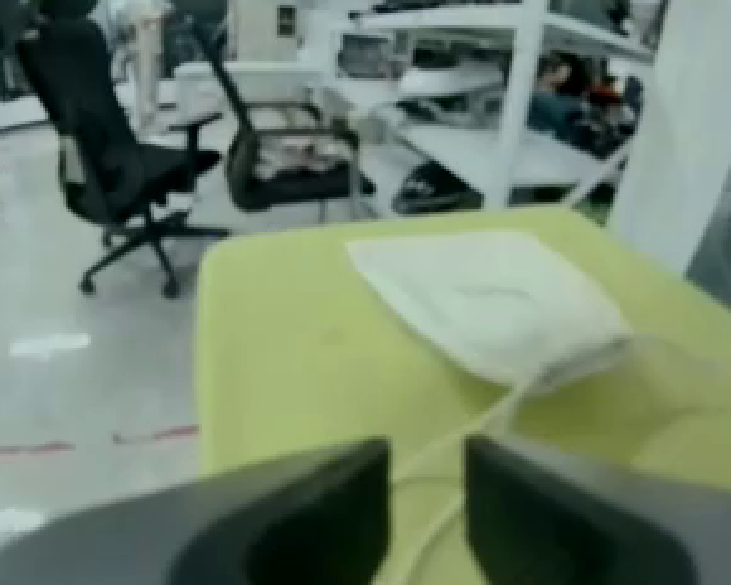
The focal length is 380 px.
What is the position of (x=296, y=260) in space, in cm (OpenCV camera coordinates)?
(-8.4, -3.7, 45.7)

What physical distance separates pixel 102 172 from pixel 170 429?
86.3 centimetres

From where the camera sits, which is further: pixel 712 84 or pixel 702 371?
pixel 712 84

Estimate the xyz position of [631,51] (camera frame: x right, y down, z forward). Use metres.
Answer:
(0.734, -0.676, 0.777)

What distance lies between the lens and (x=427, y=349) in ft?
1.14

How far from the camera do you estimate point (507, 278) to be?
418mm

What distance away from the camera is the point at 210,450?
10.27 inches

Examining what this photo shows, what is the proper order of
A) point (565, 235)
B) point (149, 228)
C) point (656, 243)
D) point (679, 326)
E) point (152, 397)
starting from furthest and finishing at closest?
point (149, 228)
point (152, 397)
point (656, 243)
point (565, 235)
point (679, 326)

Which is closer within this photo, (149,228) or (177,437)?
(177,437)

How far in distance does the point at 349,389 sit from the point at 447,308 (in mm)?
135

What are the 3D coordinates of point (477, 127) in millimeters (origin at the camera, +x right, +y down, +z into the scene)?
(433, -653, 1360)

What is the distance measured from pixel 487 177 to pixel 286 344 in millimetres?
799

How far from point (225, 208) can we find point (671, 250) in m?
2.06

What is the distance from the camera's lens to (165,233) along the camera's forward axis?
155.9 cm

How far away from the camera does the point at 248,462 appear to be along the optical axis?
25.4cm

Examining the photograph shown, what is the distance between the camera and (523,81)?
0.72 meters

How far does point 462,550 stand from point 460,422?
98 millimetres

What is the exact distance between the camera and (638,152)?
2.840ft

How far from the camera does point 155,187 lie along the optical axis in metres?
1.25

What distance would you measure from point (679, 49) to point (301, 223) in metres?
1.72

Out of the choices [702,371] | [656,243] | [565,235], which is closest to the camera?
[702,371]

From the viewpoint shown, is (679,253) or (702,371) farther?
(679,253)

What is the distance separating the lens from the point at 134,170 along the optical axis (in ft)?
3.80
